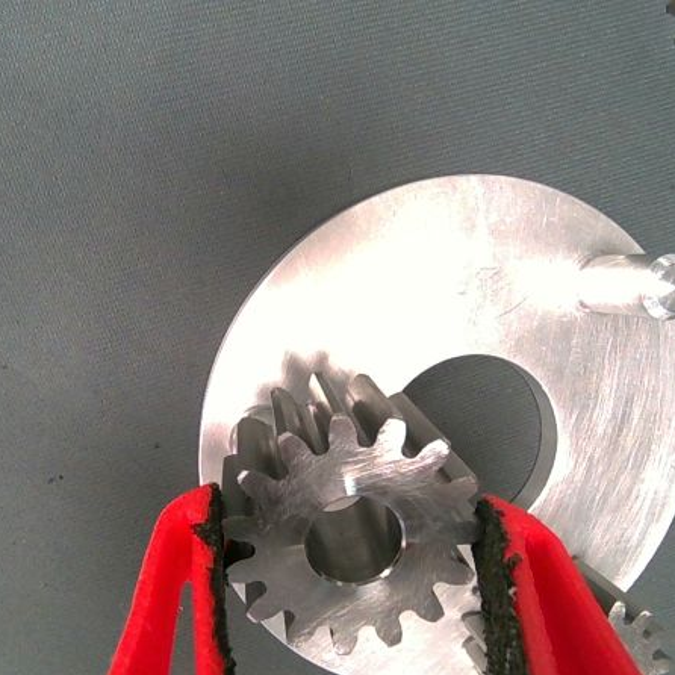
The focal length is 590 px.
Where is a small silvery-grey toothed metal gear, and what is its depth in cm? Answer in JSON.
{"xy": [360, 492], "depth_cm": 9.0}
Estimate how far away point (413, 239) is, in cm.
13.3
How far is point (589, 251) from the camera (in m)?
0.14
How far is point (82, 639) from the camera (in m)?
0.15
